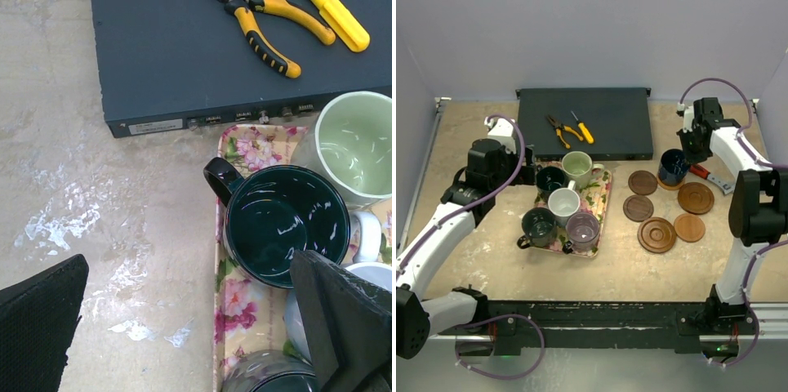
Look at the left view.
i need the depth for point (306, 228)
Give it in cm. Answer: 30.5 cm
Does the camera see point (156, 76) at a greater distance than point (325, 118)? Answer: Yes
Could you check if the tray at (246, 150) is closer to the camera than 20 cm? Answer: No
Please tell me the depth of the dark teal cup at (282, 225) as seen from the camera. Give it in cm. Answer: 31.4 cm
